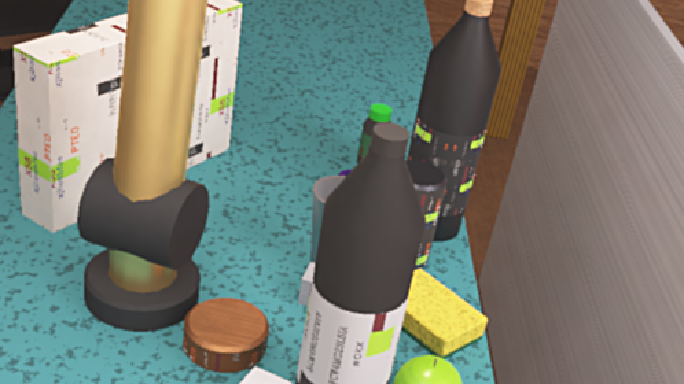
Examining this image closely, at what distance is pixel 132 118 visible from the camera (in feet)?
2.93

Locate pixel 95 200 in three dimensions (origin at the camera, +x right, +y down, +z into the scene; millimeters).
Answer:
(-238, 9, 930)

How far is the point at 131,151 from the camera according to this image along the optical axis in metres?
0.91

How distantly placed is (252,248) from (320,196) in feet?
0.38

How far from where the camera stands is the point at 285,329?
1.01 metres

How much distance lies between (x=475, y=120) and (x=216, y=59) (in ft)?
1.12

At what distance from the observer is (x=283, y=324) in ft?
3.35

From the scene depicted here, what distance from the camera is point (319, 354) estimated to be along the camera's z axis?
2.772 feet

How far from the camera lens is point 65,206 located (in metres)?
1.10

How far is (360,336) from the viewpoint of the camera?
82.0cm

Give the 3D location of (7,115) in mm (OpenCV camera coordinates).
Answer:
(-449, -102, 1306)

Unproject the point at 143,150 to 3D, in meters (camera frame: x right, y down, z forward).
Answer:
(-0.186, -0.039, 0.901)

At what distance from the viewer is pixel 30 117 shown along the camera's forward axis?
104.0 cm

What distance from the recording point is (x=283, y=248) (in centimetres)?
113.8
